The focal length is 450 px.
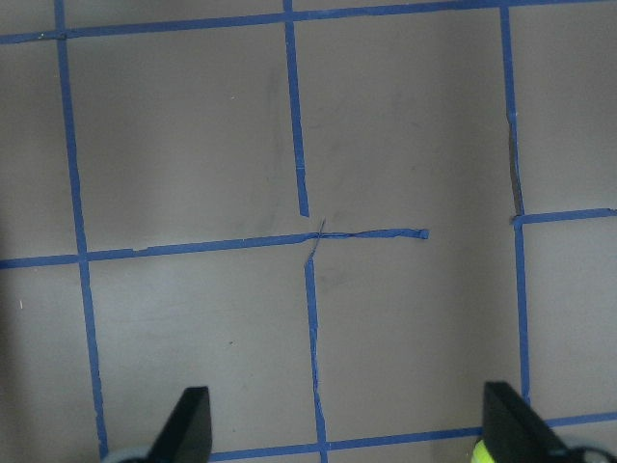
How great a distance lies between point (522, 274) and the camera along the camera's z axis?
50.8cm

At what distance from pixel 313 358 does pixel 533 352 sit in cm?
25.3

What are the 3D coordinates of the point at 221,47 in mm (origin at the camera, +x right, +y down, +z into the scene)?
(-95, -200, 481)

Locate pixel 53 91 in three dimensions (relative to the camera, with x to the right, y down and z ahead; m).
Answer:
(-0.274, -0.152, 0.477)

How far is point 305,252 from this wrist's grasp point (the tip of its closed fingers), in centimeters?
34.0

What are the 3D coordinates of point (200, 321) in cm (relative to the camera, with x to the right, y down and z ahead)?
(-12.2, 9.8, 49.7)

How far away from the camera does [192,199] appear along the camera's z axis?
19.26 inches

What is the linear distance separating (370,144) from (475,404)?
12.64 inches

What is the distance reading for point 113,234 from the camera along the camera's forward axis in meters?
0.49

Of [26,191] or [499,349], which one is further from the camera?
[499,349]

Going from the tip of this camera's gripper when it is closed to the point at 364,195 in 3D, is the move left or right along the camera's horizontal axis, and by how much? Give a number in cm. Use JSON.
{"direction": "right", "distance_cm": 4.9}

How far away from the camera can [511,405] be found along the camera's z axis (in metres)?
0.13

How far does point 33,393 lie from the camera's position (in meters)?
0.49

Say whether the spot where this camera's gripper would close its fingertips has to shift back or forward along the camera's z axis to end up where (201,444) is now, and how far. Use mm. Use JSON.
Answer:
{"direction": "back", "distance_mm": 27}

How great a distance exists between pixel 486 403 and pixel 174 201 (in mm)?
411

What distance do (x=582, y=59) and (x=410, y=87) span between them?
19.8 centimetres

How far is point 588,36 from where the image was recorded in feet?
1.63

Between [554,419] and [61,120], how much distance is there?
2.129 feet

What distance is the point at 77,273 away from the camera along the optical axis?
0.49 meters

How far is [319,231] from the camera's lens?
497 millimetres

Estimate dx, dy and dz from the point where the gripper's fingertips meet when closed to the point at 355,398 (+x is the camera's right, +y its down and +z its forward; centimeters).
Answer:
(4.0, 13.1, 34.8)

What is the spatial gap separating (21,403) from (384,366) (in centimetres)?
40.6

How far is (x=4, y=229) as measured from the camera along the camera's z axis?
0.48 m
